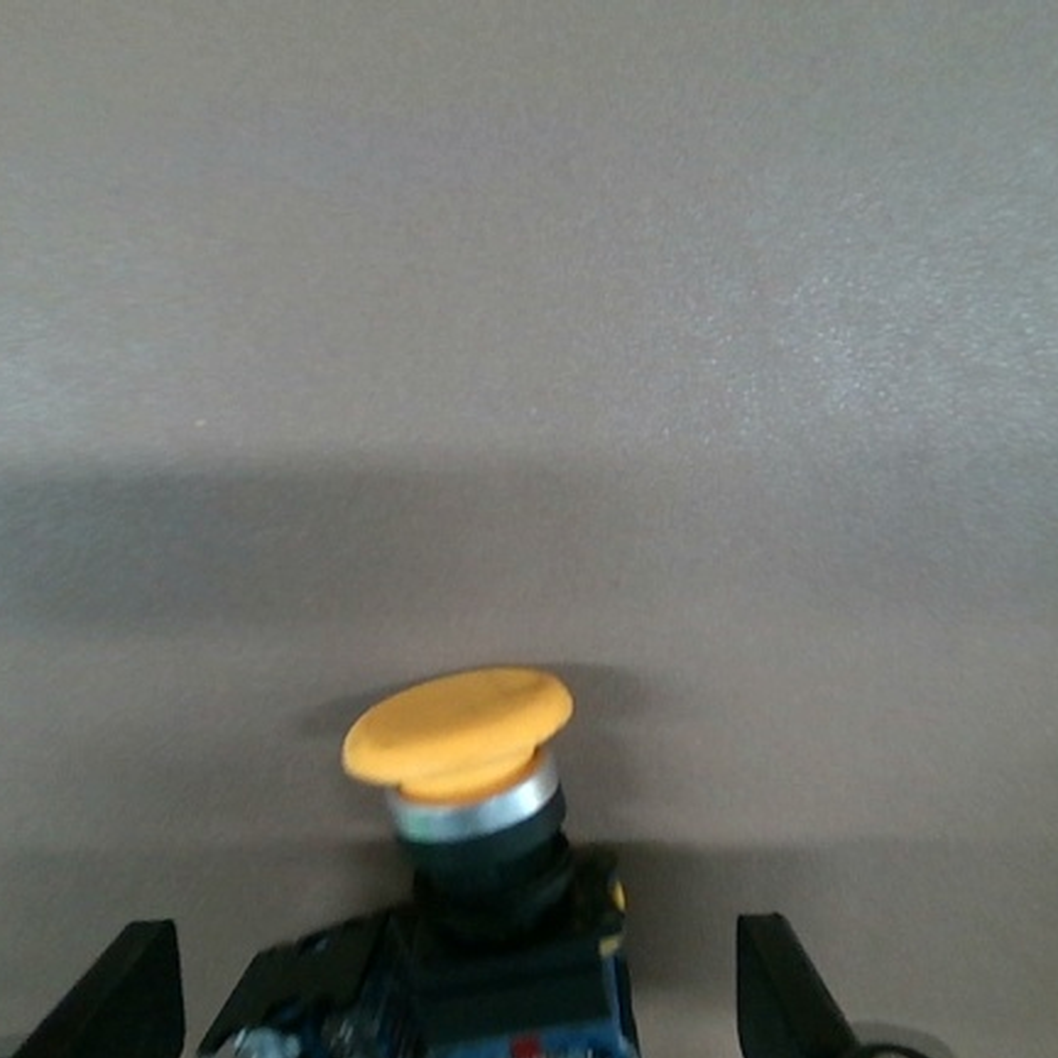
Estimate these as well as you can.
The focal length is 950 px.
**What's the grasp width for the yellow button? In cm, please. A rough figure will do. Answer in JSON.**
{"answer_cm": 4}

